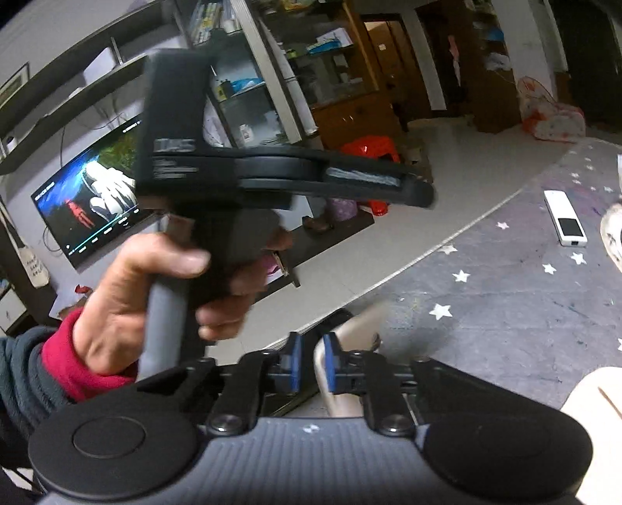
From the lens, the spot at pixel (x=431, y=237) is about 156 cm away.
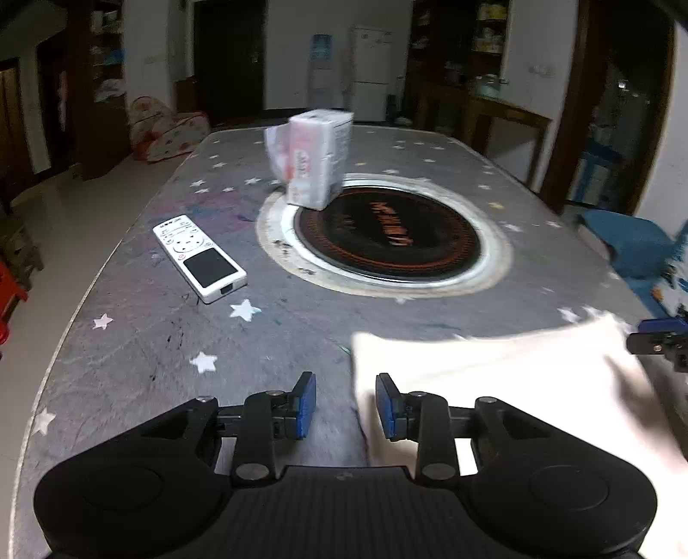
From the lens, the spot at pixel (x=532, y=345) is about 23 cm away.
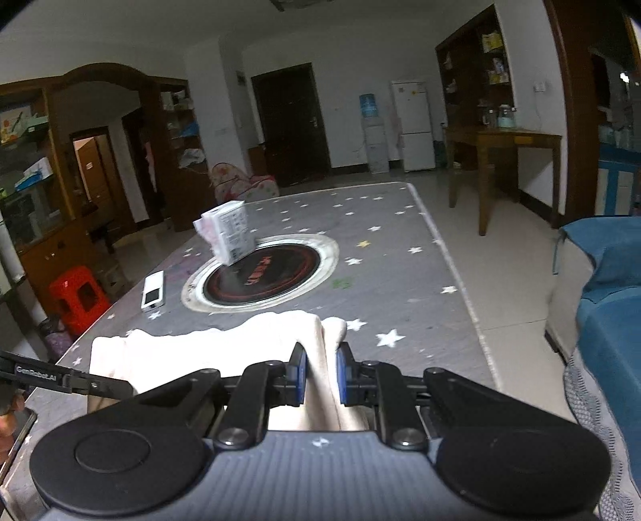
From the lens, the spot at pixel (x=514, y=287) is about 141 cm away.
